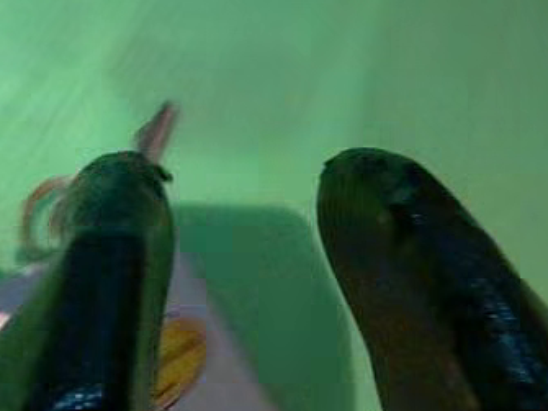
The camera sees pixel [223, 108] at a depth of 6.9 inches.
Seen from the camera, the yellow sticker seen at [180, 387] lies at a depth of 5.5 inches.
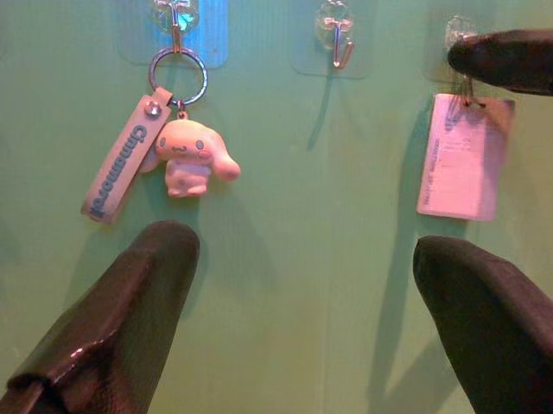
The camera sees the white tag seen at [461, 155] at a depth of 9.3 inches.
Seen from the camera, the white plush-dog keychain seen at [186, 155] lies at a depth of 6.5 inches.
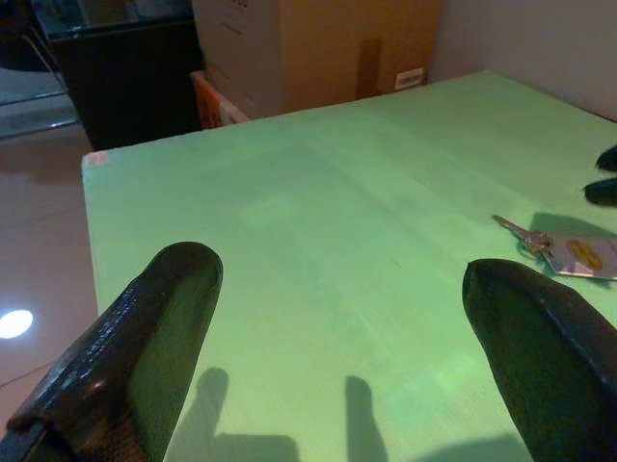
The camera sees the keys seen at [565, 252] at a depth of 11.7 inches.
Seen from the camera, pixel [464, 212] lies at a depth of 13.3 inches.
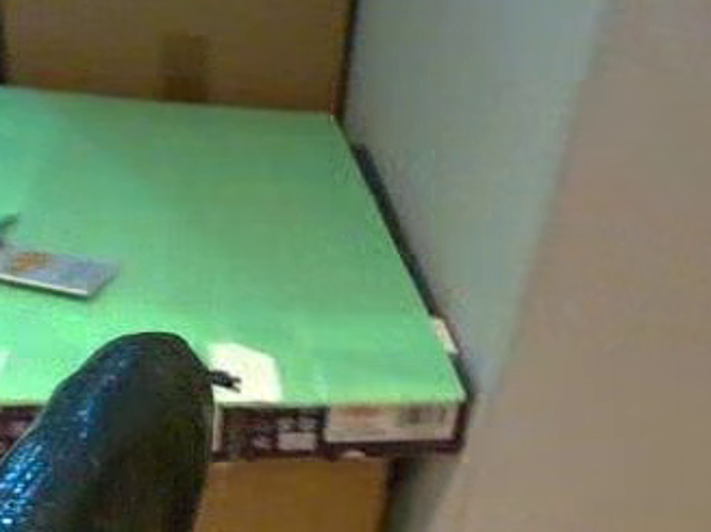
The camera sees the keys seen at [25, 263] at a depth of 21.0 inches.
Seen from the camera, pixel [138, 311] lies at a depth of 20.1 inches.
